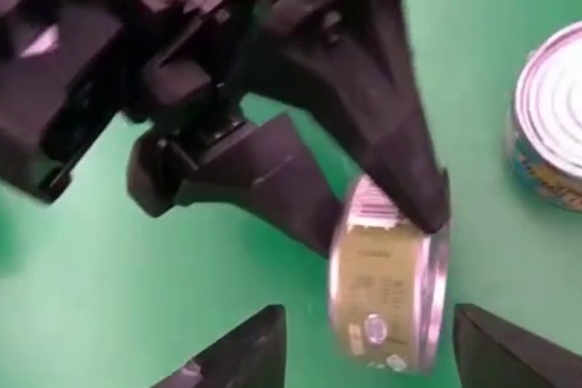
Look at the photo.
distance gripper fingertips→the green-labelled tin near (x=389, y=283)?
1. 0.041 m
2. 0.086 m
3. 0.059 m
1. 0.041 m
